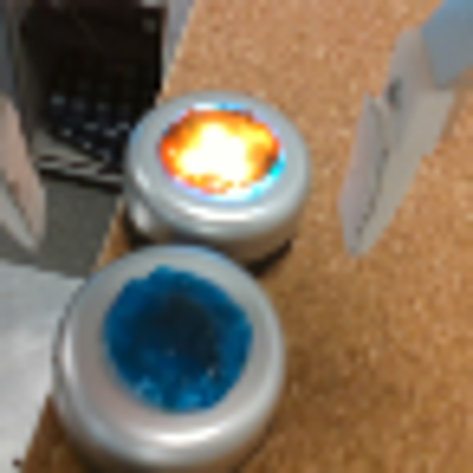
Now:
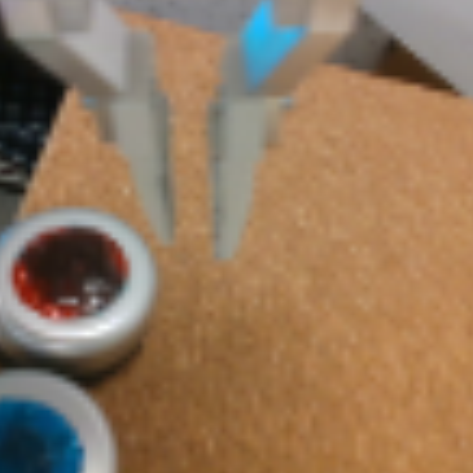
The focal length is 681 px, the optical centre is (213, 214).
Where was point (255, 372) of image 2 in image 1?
[418, 280]
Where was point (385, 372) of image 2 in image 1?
out of view
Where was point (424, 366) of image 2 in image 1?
out of view
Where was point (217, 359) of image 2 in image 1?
[373, 265]
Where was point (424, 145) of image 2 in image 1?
out of view
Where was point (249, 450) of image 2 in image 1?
[418, 359]
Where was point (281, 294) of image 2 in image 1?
[440, 202]
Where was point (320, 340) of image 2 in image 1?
out of view
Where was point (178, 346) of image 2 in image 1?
[329, 250]
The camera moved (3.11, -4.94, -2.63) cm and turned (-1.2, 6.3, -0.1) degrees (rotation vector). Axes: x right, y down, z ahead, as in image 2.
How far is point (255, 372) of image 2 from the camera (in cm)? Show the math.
In image 1: (418, 280)
Lens distortion: small
With the camera's turn undone = (418, 280) rotated by (1.2, -6.3, 0.1) degrees = (338, 264)
Parallax in y = 264 - 372 = -108 px
Pixels from centre = 264 - 214 = 50 px
Depth = (focal length * move down - pixels from centre * move ahead) / parallax = (681 * (-4.94) - 50 * (-2.63)) / (-108) = (-3364.14 - (-131.5)) / (-108) = -3232.64 / (-108) = 29.9 cm
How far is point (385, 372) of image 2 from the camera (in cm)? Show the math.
In image 1: out of view, so can't triangulate
Estimated depth: about 31.0 cm
